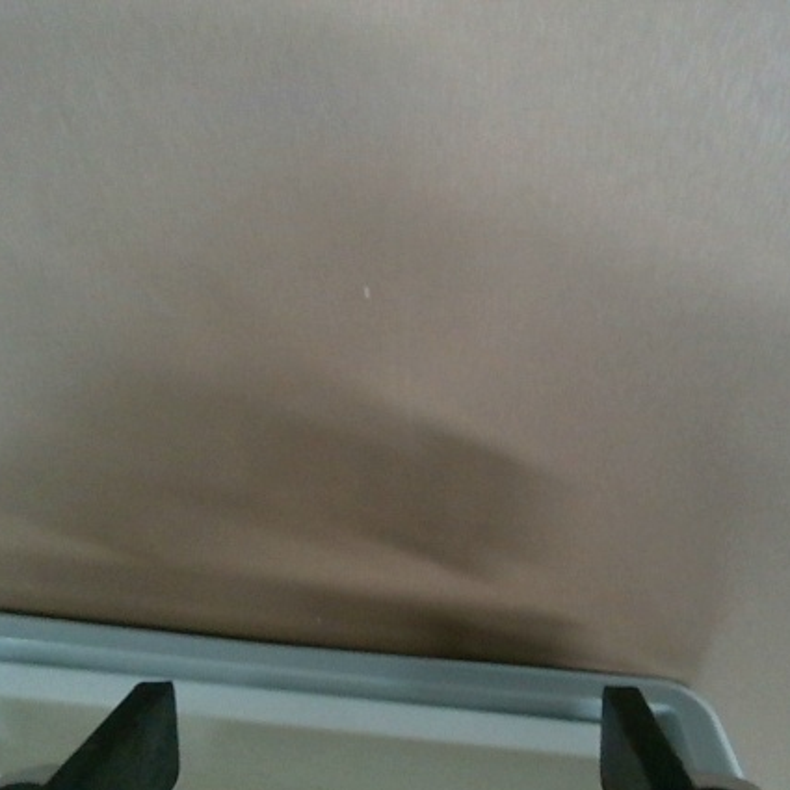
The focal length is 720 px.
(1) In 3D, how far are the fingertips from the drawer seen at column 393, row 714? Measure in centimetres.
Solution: The gap is 5.5 centimetres.
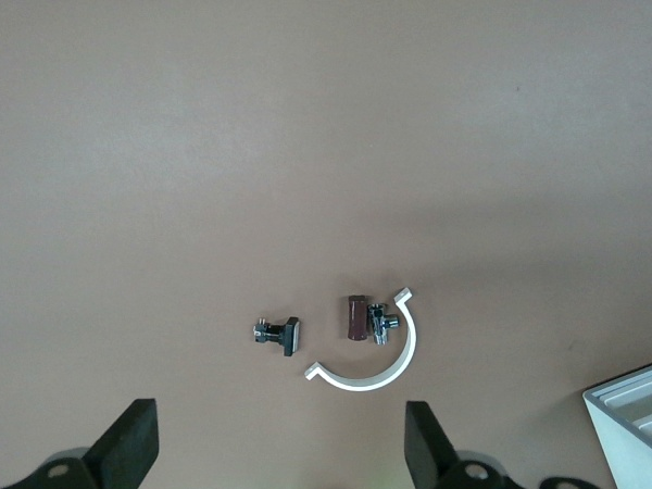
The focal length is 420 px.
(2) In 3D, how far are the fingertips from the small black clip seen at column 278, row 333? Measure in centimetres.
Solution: The gap is 44.9 centimetres.
